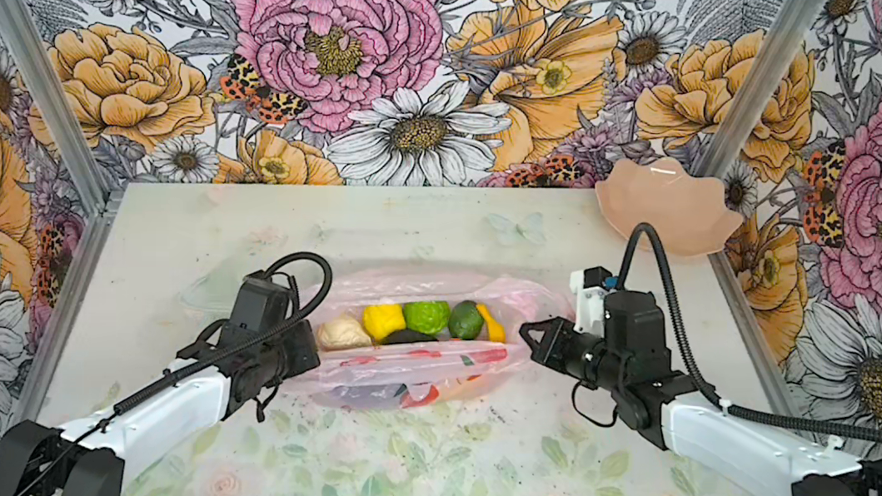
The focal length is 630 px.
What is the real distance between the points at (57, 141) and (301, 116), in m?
0.437
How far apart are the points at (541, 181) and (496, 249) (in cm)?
20.8
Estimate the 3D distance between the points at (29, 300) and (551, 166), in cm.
97.0
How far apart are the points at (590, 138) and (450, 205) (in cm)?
28.6
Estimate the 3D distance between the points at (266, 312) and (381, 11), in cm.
53.8
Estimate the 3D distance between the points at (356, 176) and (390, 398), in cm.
49.8
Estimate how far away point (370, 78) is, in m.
1.084
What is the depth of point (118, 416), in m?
0.517
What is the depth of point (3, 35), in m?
0.965
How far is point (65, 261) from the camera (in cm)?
117.0
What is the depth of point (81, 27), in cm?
100.9
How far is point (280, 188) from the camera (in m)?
1.261
